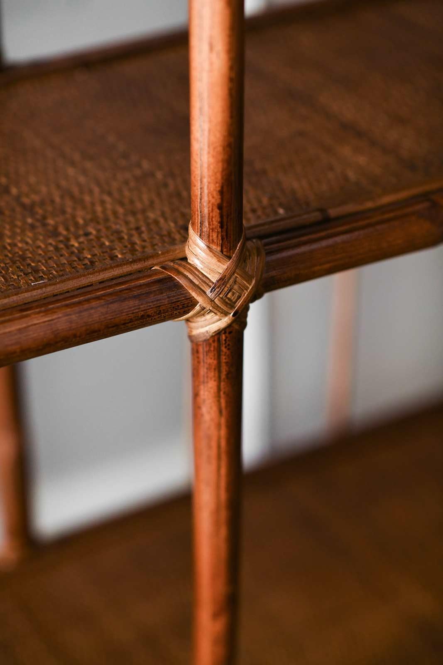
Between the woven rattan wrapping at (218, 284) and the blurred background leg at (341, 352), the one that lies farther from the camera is the blurred background leg.
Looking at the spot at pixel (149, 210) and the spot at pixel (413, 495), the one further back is the spot at pixel (413, 495).
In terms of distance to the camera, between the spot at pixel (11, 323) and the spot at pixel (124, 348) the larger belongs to the spot at pixel (124, 348).
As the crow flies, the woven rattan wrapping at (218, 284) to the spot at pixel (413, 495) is 0.66 m.
